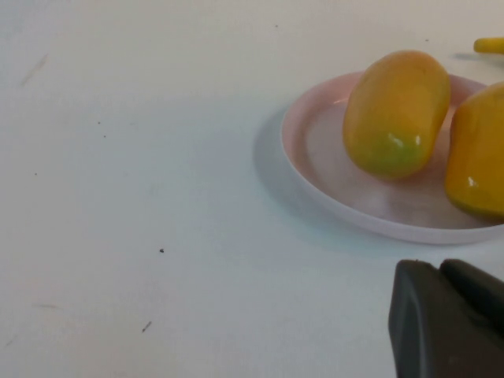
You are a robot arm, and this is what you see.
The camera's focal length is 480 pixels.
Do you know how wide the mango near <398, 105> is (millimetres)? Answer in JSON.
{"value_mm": 63}
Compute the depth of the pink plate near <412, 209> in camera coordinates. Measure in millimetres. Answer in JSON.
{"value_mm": 306}
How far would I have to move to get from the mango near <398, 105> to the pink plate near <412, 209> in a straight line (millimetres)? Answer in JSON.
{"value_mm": 67}
